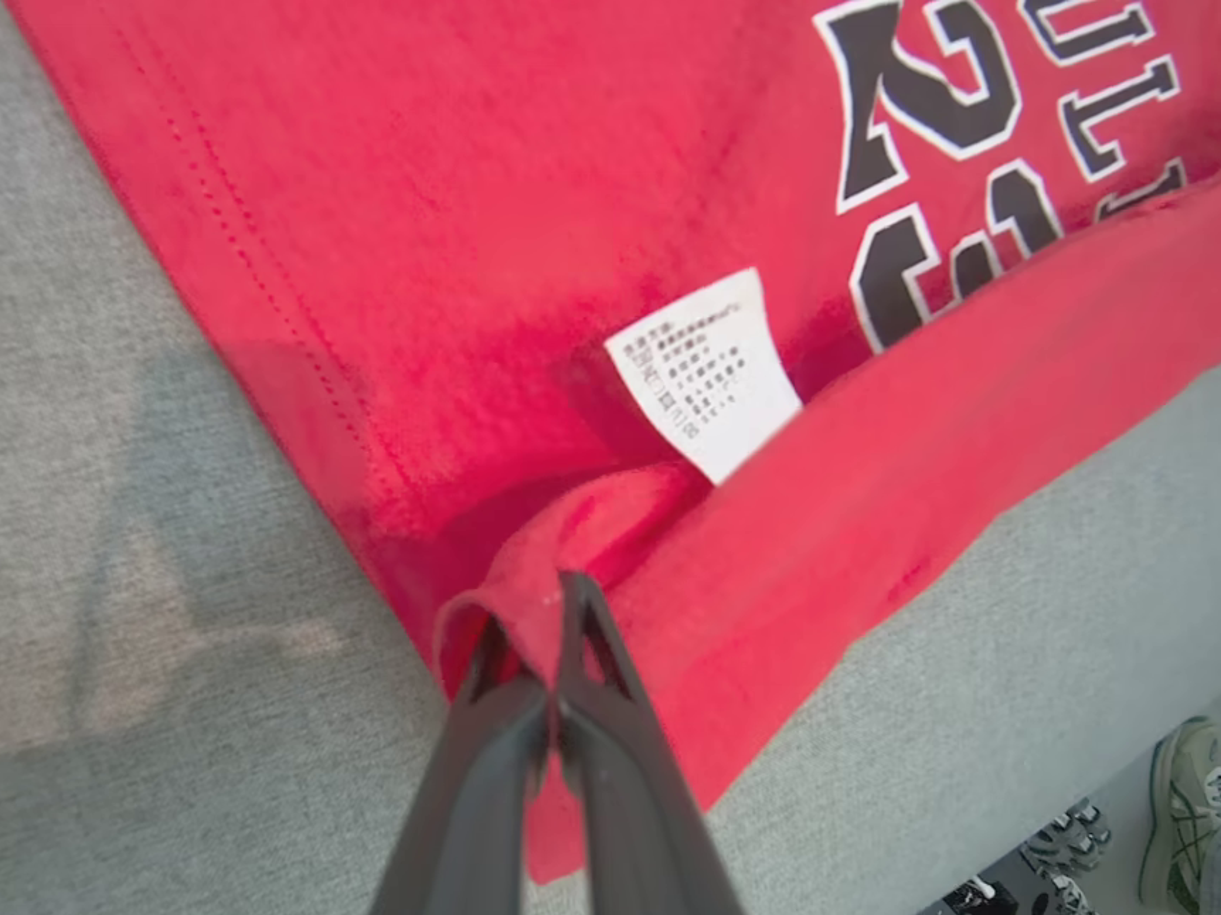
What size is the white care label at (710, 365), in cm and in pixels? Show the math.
Physical span ≈ 3.2 cm
Opposite edges: (677, 302), (755, 451)
Apparent span = √((755 − 677)² + (451 − 302)²) = 168 px
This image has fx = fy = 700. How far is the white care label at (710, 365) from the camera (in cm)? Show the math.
Distance = focal length × physical span / apparent span = 700 × 3.2 / 168 = 13.3 cm
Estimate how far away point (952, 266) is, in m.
0.19
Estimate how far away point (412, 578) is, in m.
0.14
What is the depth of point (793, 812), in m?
0.19
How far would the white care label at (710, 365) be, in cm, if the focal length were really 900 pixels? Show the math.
Distance = focal length × physical span / apparent span = 900 × 3.2 / 168 = 17.1 cm
